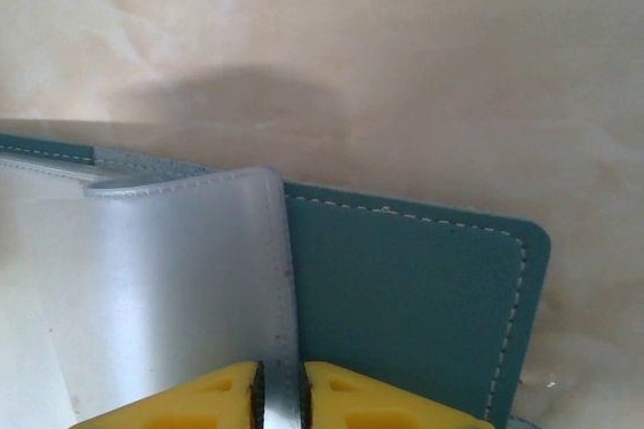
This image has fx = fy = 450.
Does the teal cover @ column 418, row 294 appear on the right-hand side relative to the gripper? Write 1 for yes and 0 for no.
1
